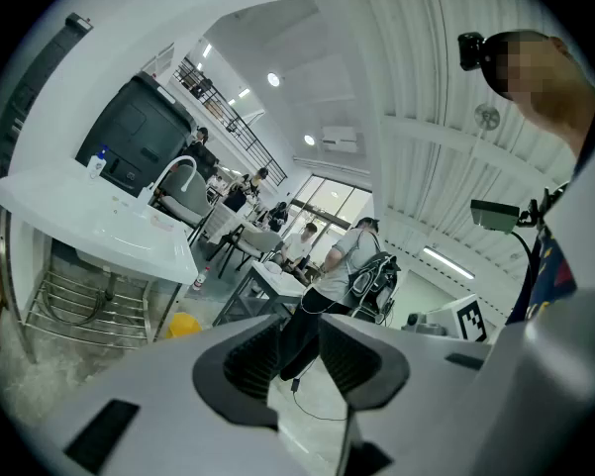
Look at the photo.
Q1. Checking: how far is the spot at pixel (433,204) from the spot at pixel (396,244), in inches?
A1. approximately 89.8 inches

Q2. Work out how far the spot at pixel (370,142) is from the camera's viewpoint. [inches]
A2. approximately 62.8 inches

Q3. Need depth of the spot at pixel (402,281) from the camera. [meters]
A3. approximately 3.581 meters

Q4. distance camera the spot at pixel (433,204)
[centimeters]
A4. approximately 182.3 centimeters

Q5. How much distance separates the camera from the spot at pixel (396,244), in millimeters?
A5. approximately 3847 millimeters

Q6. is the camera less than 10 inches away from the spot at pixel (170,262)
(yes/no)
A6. no

